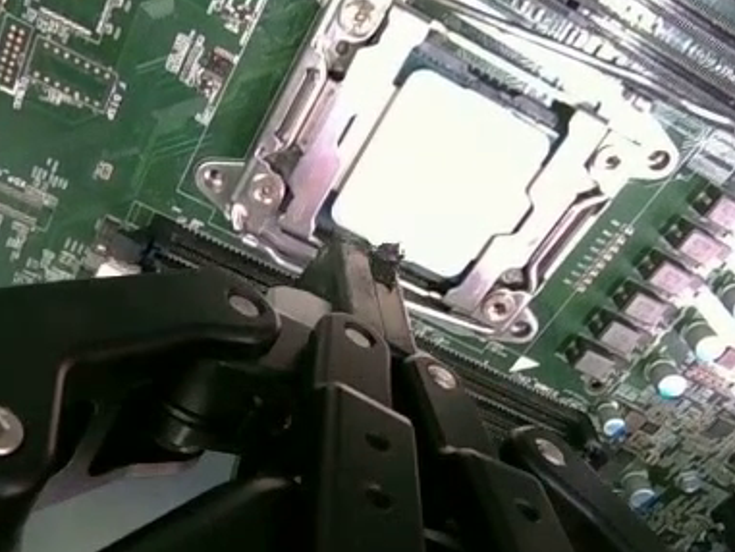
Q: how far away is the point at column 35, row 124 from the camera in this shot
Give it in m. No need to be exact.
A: The camera is 0.18 m from the point at column 35, row 124.
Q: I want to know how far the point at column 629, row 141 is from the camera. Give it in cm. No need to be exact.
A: I'd say 19 cm.
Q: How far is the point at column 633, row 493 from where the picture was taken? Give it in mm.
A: It's 241 mm away.
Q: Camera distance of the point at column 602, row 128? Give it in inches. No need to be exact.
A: 7 in or so.
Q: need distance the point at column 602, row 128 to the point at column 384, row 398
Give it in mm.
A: It's about 108 mm.
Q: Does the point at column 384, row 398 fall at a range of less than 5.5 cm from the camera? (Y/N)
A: N
